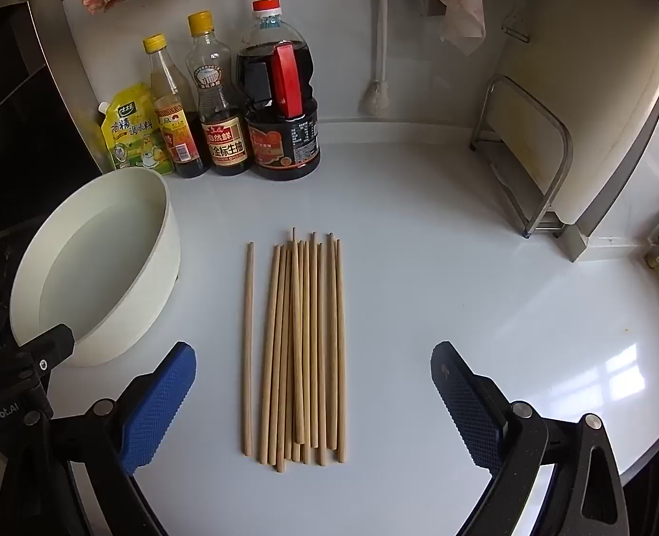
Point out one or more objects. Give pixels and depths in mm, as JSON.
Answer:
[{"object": "chopsticks", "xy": [298, 351], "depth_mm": 264}, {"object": "empty white basin", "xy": [164, 251], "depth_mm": 269}]

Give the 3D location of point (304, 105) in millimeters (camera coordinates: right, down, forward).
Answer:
(-30, -209, 335)

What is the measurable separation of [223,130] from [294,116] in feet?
0.350

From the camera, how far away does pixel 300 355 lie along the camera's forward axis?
263 millimetres

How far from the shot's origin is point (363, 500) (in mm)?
193

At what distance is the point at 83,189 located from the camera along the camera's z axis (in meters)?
0.325

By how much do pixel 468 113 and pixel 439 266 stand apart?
1.021 feet

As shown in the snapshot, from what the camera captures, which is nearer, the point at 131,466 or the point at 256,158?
the point at 131,466

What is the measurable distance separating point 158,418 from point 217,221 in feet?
1.102

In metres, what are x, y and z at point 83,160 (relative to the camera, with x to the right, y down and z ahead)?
(-0.419, -0.189, 0.345)

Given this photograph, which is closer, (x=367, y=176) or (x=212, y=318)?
(x=212, y=318)

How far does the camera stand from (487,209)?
38.2cm

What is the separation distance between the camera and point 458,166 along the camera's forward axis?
43.8 cm

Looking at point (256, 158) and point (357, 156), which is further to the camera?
point (357, 156)

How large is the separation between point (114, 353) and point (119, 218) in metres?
0.218

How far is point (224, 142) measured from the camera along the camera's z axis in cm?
37.4

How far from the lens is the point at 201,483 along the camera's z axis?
0.642ft

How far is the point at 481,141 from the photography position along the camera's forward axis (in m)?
0.450
